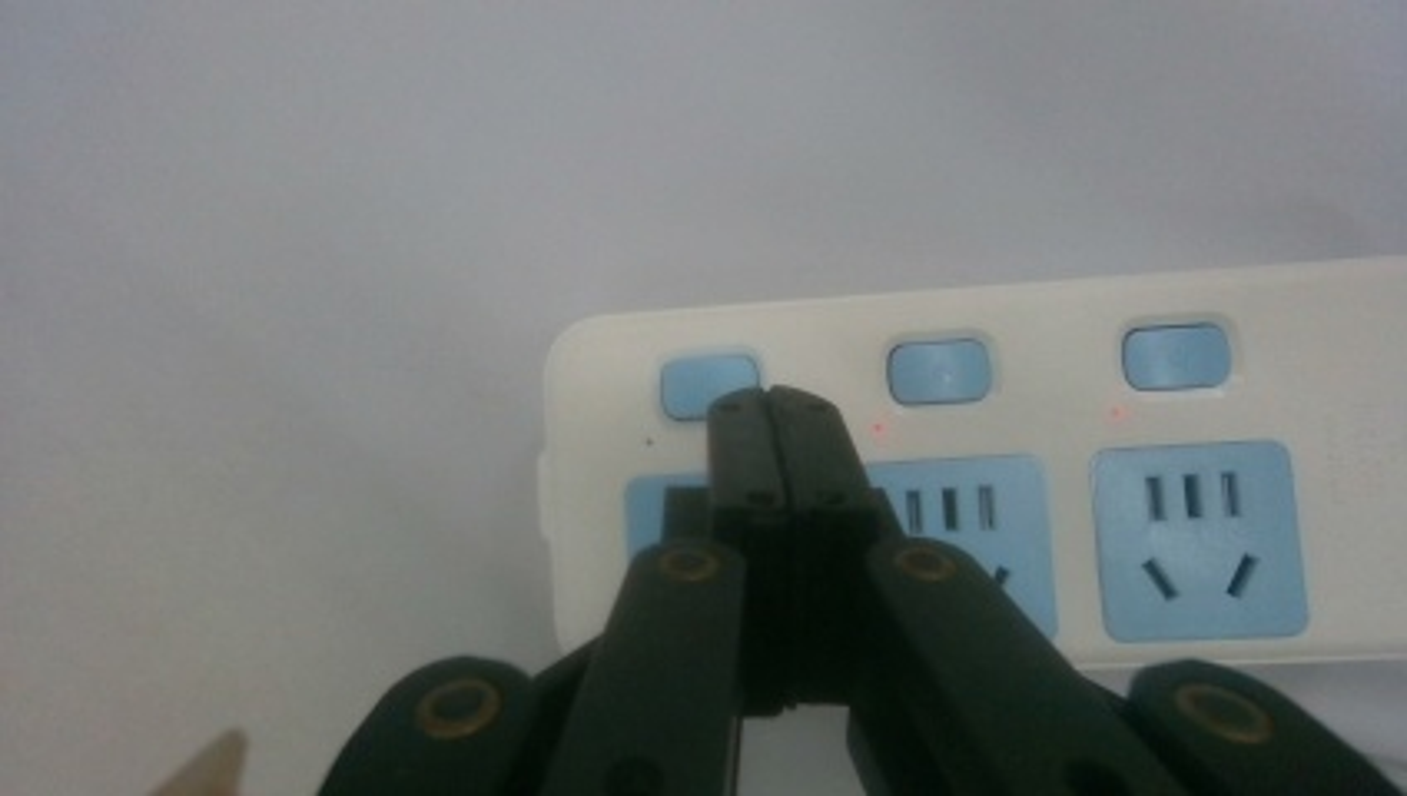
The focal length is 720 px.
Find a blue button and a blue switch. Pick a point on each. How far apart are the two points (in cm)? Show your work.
Blue button: at (940, 373), depth ≈ 13.3 cm
Blue switch: at (701, 379), depth ≈ 13.7 cm
Difference in the image plane ≈ 4.4 cm
Depth difference = 13.7 − 13.3 = 0.4 cm
Distance = √(difference in the image plane² + depth difference²) = √(4.4² + 0.4²) = 4.4 cm
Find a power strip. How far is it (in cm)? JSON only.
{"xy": [1129, 429], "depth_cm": 12.9}
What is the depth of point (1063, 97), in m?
0.163
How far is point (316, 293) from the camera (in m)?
0.175
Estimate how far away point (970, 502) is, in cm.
13.0
